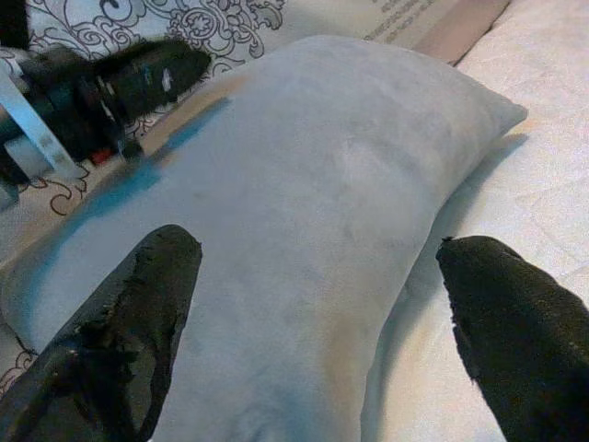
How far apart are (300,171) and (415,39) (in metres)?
0.519

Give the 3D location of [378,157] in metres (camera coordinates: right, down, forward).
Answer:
(0.056, -0.041, 0.246)

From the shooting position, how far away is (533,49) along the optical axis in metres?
0.549

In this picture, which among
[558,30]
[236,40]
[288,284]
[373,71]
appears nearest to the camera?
[288,284]

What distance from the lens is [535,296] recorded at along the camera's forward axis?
69mm

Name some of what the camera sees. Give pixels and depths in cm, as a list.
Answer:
- soft grey rectangular pillow (305, 211): 20.9 cm

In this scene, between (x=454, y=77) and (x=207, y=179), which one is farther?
(x=454, y=77)

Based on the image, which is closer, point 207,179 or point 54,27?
point 207,179

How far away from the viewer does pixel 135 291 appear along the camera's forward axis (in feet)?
0.232

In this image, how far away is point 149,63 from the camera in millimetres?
248

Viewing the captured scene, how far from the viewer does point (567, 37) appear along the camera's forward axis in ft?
1.752

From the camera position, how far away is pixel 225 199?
0.211 metres

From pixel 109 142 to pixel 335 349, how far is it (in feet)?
0.618

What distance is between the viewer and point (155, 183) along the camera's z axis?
226 mm

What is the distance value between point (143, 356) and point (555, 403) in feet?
0.231

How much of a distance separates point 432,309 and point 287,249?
128 mm

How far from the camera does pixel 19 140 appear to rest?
0.714 ft

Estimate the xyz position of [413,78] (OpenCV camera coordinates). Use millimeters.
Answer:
(98, -115, 305)
